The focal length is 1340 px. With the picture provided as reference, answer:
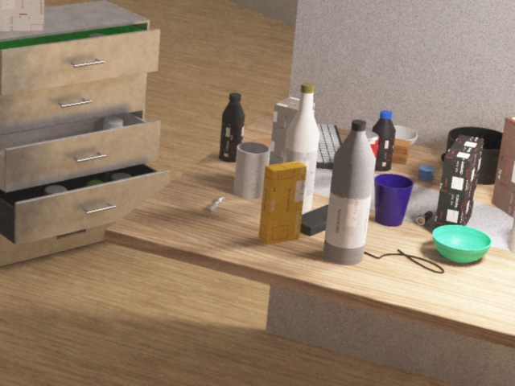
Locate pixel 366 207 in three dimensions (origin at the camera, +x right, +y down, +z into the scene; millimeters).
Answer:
(231, 32, 2832)

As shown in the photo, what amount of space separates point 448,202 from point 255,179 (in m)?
0.457

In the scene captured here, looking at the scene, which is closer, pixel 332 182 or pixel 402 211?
pixel 332 182

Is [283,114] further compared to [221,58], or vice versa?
[221,58]

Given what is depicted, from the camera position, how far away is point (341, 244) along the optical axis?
2.848m

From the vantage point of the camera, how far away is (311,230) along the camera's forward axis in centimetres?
298.2

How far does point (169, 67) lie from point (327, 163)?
3.416 m

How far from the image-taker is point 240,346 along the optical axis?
4.125m

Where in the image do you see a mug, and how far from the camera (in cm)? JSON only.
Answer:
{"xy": [250, 170], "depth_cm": 313.1}

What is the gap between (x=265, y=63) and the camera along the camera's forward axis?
6.895 meters

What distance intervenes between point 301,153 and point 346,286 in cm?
40.8

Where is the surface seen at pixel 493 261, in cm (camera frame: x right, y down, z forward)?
(52.1, 15.2, 294.7)

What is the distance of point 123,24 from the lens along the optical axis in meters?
4.468

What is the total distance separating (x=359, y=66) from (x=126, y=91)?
3.447 feet

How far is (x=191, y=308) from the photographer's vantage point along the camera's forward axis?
4.333 meters

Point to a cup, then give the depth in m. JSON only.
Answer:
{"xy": [391, 199], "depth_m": 3.041}

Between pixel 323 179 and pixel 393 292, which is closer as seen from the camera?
pixel 393 292

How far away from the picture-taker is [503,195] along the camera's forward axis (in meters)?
3.214

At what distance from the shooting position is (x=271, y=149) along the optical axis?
10.612 ft
